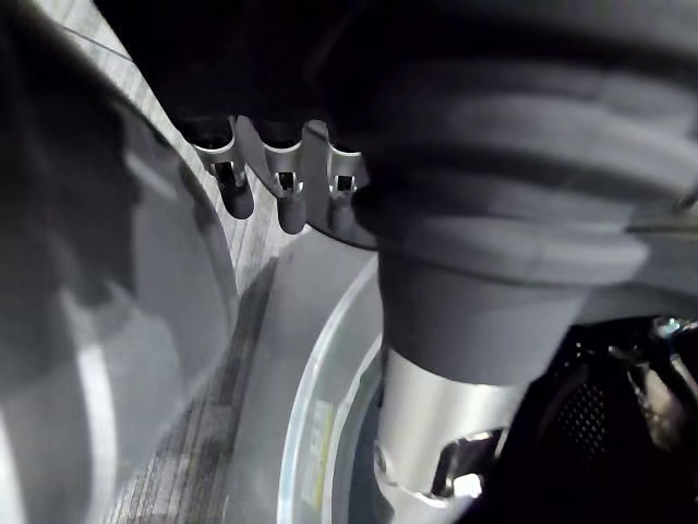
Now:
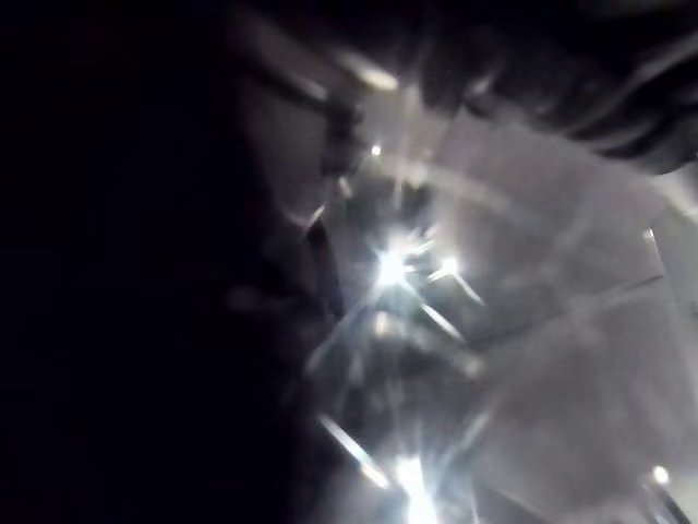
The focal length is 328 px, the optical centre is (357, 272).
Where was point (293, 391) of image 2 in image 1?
on the gripper
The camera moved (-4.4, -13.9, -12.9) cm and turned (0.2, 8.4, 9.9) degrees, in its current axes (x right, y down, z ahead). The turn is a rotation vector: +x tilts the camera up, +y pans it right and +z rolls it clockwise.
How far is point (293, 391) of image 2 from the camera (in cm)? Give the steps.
Same point in image 1: it moves with the camera, so can't triangulate
Estimated depth ≈ 9.0 cm
